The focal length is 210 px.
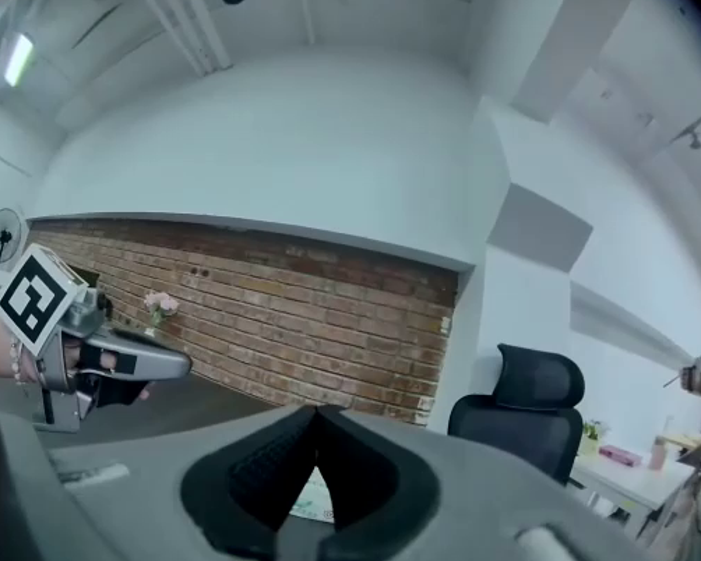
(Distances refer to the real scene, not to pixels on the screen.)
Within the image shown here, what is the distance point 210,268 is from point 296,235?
17.73 inches

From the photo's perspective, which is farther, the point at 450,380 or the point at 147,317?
the point at 147,317

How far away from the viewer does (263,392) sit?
0.718m

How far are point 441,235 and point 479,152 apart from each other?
431 mm

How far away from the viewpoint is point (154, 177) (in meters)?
0.825

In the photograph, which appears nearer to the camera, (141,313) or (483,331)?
(483,331)

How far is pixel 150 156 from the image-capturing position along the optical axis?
0.874 m

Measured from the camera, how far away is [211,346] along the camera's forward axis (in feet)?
2.477

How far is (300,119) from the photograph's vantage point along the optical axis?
893mm

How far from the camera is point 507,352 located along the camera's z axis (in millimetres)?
477

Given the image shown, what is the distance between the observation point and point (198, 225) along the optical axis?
2.950 feet

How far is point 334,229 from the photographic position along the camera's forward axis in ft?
2.433

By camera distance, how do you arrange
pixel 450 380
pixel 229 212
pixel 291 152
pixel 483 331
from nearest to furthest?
pixel 483 331
pixel 450 380
pixel 229 212
pixel 291 152

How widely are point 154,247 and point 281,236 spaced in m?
0.773

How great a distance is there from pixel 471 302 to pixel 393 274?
31.0 cm

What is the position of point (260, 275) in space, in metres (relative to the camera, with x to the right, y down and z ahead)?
(-0.381, -0.025, 0.841)

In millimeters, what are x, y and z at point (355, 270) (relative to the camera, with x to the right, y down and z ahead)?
(20, -43, 854)

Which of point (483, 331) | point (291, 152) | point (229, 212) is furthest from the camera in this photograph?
point (291, 152)

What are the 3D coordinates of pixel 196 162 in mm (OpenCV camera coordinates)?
(-759, -628, 835)

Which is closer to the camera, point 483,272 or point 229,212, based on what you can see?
point 483,272

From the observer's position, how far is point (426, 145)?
863mm

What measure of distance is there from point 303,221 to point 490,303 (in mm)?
697

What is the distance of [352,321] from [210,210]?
763 mm
